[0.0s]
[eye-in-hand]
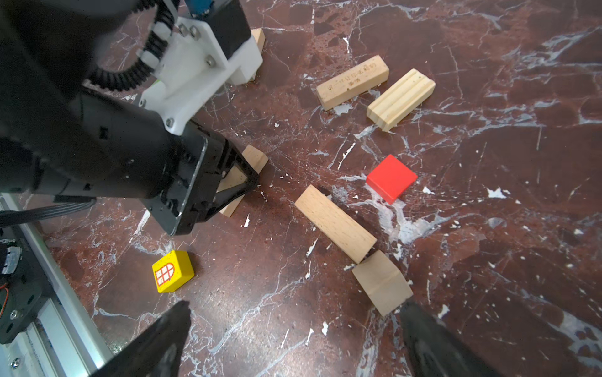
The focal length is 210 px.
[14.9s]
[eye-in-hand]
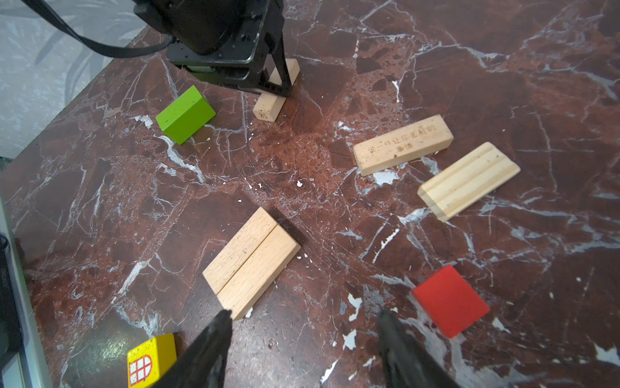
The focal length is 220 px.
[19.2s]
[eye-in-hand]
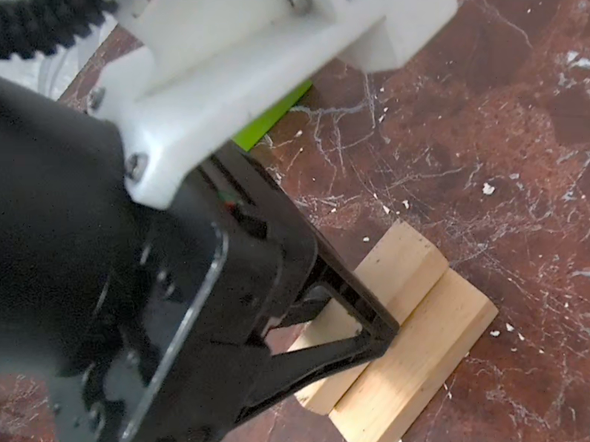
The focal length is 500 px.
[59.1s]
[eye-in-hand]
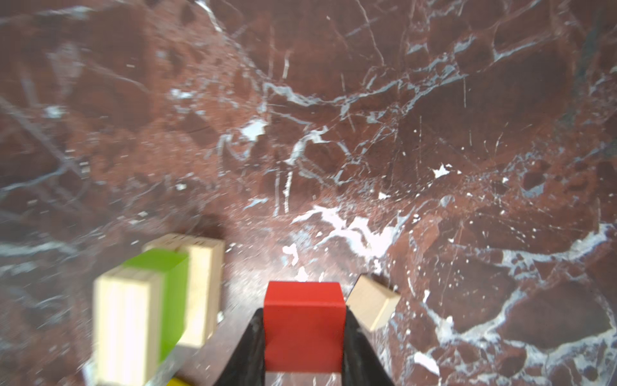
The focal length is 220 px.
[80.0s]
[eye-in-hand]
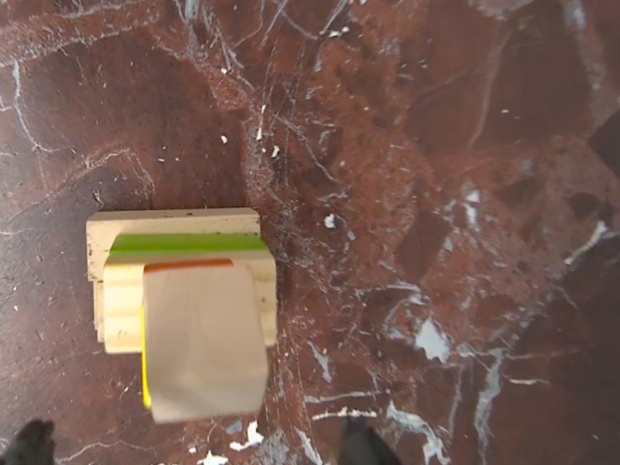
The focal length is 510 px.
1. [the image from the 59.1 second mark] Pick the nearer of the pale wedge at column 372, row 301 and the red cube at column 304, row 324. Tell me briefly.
Looks like the red cube.
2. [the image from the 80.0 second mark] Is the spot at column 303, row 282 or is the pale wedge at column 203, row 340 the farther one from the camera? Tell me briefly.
Probably the spot at column 303, row 282.
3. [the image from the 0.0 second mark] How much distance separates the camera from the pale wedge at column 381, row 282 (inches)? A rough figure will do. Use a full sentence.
The camera is 6 inches from the pale wedge at column 381, row 282.
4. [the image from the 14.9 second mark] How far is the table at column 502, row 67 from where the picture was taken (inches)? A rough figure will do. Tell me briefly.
Maybe 8 inches.
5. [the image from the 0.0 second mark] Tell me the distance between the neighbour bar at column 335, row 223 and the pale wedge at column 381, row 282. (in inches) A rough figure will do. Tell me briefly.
I'd say 2 inches.
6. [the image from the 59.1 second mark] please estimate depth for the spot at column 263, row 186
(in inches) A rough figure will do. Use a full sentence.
The camera is 7 inches from the spot at column 263, row 186.
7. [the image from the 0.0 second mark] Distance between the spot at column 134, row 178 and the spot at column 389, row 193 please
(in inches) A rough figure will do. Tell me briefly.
Around 7 inches, point to point.
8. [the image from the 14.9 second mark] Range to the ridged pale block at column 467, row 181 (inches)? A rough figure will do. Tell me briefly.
Around 6 inches.
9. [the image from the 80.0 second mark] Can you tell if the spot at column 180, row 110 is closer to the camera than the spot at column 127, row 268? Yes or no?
No.
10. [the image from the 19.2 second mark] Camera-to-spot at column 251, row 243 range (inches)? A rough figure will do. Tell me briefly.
The spot at column 251, row 243 sits about 4 inches away.
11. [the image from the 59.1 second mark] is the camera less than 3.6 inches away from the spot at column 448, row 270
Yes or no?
No.
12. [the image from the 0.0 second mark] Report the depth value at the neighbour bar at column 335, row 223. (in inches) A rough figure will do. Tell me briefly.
Estimated at 7 inches.
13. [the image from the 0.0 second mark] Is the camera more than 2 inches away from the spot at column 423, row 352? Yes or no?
Yes.
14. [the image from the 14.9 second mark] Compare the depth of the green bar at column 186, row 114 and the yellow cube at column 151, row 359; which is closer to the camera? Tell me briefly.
It's the yellow cube.
